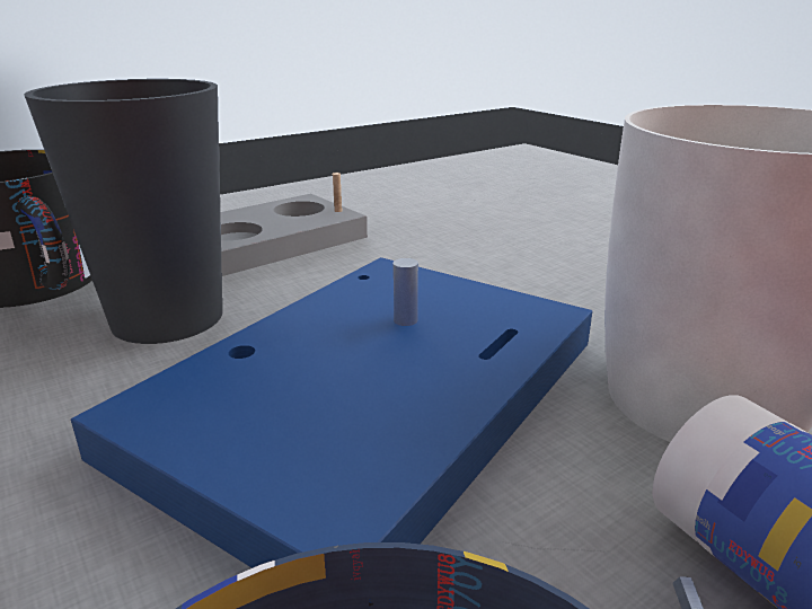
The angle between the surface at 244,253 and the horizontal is 90°.
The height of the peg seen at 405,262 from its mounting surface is 2.8 centimeters.
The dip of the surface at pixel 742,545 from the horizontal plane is 88°.
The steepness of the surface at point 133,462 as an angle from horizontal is 89°.
